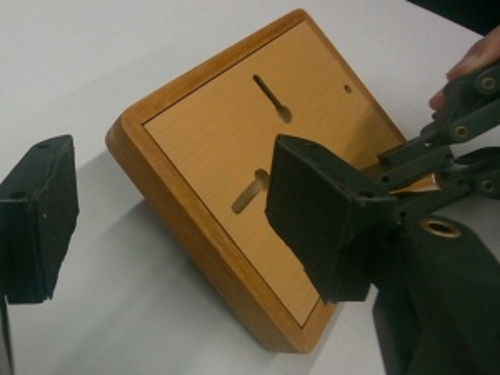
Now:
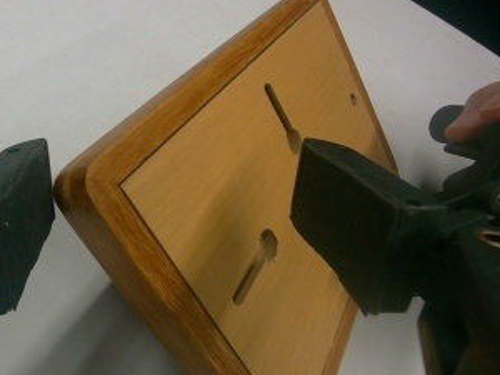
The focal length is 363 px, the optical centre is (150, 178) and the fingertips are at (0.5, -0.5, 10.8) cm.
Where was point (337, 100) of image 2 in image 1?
[329, 89]
